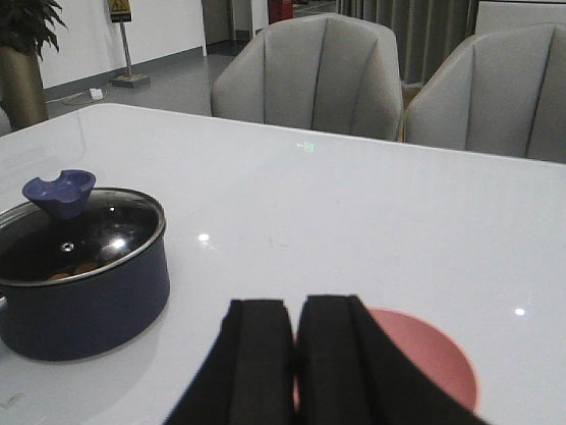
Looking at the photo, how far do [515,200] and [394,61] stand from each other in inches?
21.37

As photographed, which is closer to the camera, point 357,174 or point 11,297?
point 11,297

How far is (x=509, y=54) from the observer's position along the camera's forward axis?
1054 millimetres

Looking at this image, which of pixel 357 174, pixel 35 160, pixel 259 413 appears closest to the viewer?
pixel 259 413

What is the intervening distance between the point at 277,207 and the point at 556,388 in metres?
0.396

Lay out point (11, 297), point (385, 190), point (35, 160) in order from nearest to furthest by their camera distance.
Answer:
point (11, 297) → point (385, 190) → point (35, 160)

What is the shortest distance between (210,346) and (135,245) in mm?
113

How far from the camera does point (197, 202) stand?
717 millimetres

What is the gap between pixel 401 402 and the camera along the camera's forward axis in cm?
7.7

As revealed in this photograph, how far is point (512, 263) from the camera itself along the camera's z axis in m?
0.563

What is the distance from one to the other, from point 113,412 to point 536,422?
322 mm

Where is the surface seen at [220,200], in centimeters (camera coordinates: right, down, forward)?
(-9.0, -1.8, 72.1)

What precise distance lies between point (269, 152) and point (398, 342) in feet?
1.752

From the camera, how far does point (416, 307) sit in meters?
0.501

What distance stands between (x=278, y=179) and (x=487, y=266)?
336 millimetres

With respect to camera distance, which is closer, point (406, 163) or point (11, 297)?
point (11, 297)

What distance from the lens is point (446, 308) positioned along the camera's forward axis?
498 mm

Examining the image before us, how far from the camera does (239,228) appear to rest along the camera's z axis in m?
0.646

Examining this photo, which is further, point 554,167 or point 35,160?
point 35,160

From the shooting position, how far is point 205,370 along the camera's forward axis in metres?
0.092

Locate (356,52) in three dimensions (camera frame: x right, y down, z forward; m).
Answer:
(0.174, -0.376, 1.172)

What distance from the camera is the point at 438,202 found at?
696 millimetres

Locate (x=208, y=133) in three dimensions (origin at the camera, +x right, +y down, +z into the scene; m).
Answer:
(-0.147, -0.156, 0.980)
